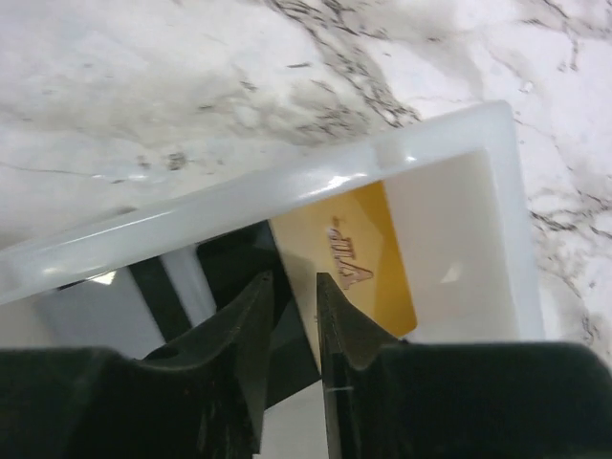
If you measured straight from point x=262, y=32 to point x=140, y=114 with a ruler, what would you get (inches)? 2.4 inches
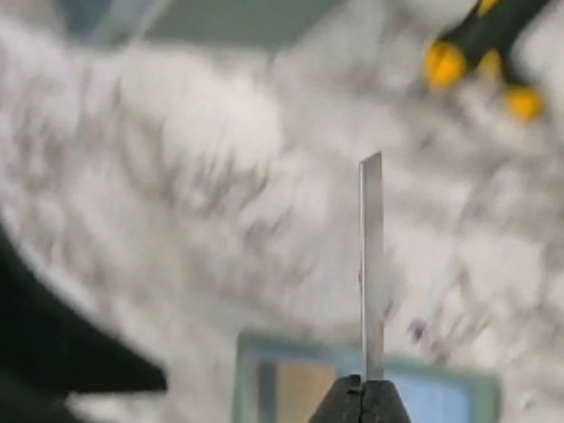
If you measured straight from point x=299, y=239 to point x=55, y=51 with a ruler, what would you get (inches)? 10.2 inches
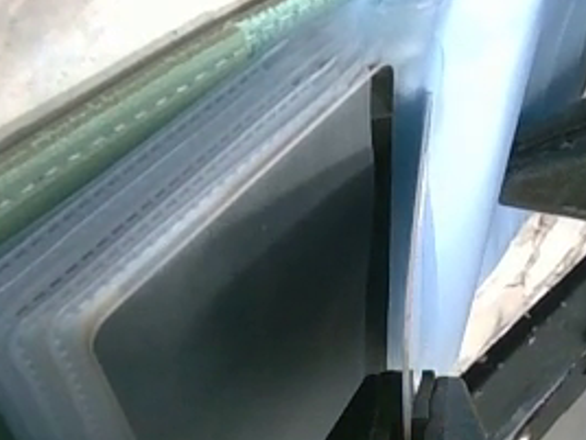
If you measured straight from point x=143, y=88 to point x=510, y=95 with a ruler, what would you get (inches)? 3.3 inches
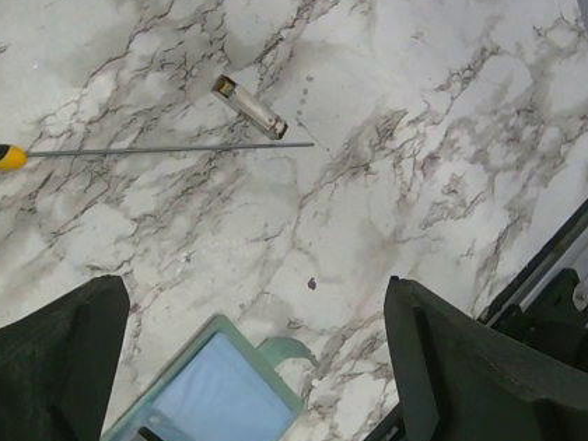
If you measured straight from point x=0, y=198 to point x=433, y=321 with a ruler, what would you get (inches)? 10.8 inches
